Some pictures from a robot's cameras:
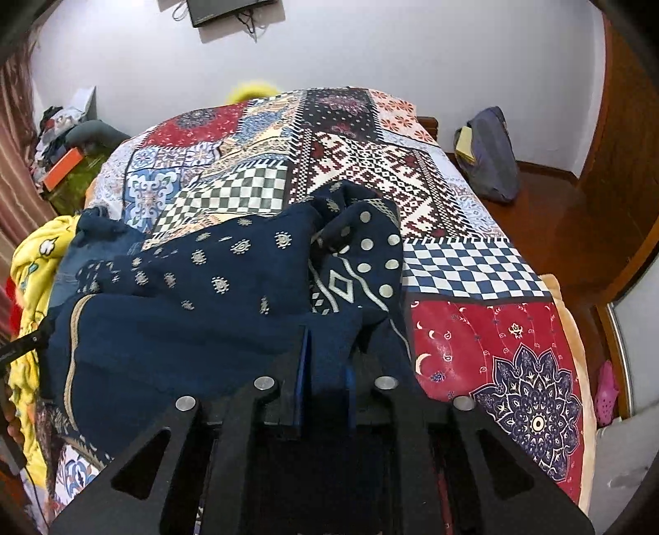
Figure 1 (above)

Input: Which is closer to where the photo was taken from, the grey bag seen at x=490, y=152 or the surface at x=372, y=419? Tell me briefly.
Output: Closer: the surface at x=372, y=419
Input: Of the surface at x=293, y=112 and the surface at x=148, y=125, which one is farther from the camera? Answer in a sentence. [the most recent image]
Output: The surface at x=148, y=125, it's more distant.
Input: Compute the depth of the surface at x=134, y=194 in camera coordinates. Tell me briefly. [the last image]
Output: Somewhere near 376 mm.
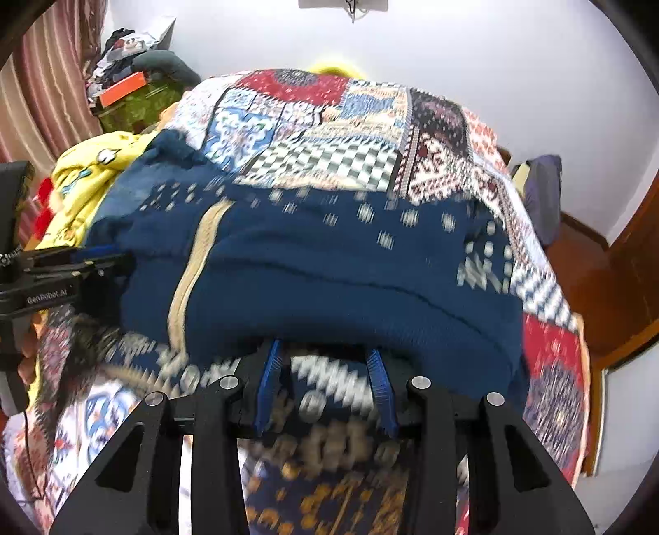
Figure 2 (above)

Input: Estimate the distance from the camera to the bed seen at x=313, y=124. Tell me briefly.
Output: 414 mm, roughly.
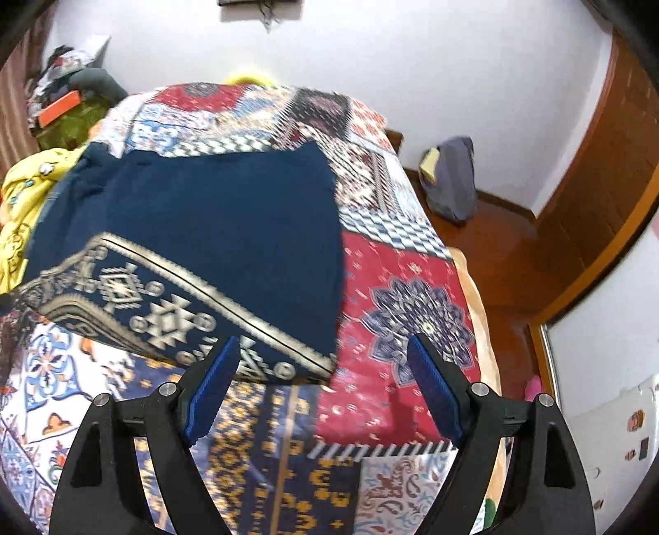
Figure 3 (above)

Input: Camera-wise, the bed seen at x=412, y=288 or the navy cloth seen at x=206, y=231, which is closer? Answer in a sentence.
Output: That would be the navy cloth.
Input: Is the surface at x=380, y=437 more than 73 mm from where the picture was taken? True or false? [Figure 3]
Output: True.
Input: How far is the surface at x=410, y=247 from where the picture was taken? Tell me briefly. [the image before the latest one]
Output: 146 mm.
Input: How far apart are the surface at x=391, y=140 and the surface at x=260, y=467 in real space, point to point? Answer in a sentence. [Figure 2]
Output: It's about 404 mm.
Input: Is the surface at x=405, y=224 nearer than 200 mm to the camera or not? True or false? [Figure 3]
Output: False.
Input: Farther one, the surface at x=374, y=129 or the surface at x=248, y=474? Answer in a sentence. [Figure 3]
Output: The surface at x=374, y=129 is farther.
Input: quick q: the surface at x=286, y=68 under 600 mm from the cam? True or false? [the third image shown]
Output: False.
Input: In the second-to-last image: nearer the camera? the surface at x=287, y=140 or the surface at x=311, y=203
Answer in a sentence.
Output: The surface at x=311, y=203 is closest.
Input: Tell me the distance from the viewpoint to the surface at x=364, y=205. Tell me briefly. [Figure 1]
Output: 170 mm, roughly.
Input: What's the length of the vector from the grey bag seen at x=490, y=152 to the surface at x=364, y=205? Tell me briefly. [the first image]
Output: About 1148 mm, straight-line.
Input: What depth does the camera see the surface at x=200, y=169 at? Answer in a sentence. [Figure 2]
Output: It's about 378 mm away.
